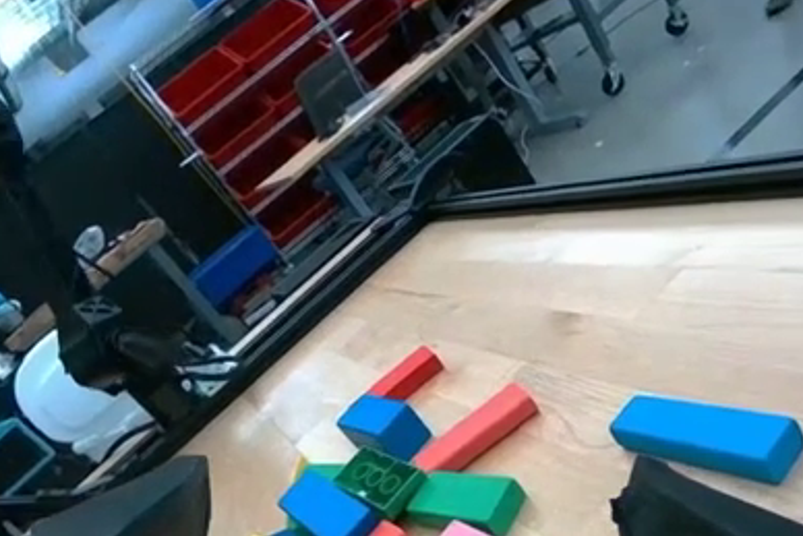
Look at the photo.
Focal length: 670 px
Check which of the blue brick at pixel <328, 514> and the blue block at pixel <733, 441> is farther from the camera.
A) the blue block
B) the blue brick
B) the blue brick

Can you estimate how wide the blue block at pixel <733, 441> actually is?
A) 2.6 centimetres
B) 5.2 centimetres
A) 2.6 centimetres

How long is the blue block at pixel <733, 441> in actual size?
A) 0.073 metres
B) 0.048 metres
A) 0.073 metres

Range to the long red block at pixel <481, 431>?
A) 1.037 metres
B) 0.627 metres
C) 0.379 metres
C) 0.379 metres

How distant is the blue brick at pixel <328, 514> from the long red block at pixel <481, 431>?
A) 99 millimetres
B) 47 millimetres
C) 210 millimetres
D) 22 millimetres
A) 99 millimetres

